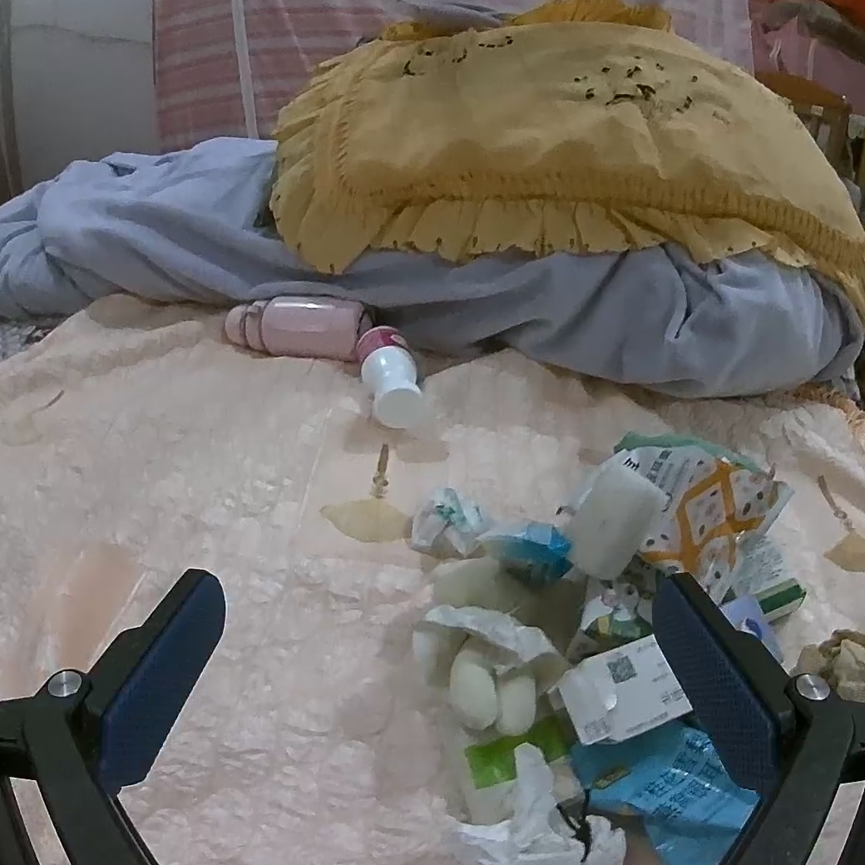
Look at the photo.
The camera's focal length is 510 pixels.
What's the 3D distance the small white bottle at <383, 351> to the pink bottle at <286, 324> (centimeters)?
Approximately 12.7 cm.
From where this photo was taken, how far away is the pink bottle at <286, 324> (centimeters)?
Approximately 49.7 cm.
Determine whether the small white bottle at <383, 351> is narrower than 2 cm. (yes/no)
No.
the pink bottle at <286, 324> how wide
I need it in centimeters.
Approximately 6.1 cm.
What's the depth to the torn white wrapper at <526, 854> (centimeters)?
Approximately 15.1 cm.
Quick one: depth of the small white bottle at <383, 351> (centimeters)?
Approximately 44.0 cm.
